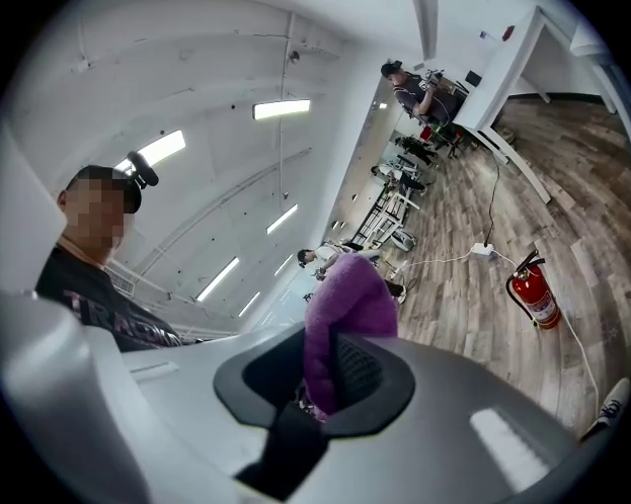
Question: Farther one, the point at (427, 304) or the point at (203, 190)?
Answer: The point at (203, 190).

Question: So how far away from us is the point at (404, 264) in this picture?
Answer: 7.8 ft.

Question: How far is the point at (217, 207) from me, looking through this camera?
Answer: 8.1 ft.

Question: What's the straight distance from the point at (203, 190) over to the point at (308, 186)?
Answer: 11.3 ft.

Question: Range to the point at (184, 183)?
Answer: 5.8 ft.

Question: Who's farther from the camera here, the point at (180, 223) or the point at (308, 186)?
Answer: The point at (308, 186).

